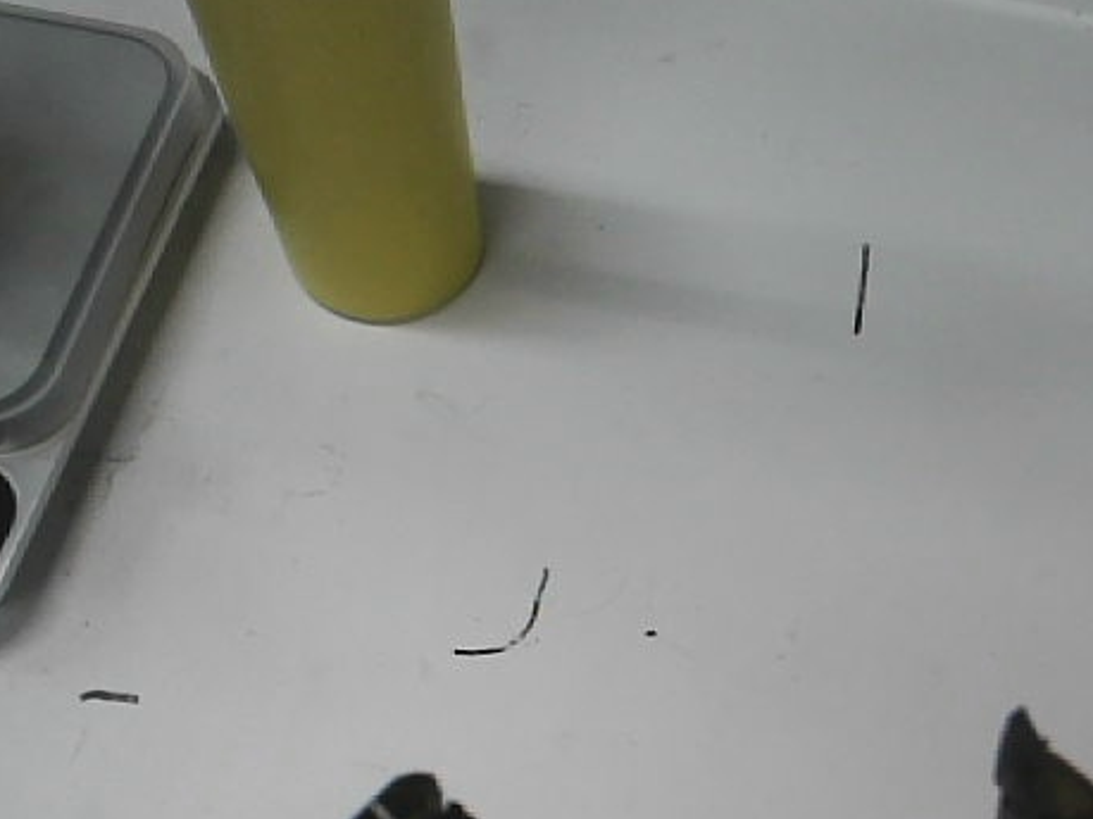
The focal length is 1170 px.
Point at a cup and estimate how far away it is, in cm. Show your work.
Location: (336, 74)
Edges: (247, 159), (464, 130)
Span in pixels = √((464 − 247)² + (159 − 130)²) = 219 px
Physical span ≈ 5.9 cm
Distance from the camera = focal length × physical span / span in pixels = 1170 × 5.9 / 219 = 31.5 cm
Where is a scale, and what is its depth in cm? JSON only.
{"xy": [86, 127], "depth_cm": 35.7}
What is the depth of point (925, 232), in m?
0.418
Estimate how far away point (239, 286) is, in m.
0.381
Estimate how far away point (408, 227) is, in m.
0.344
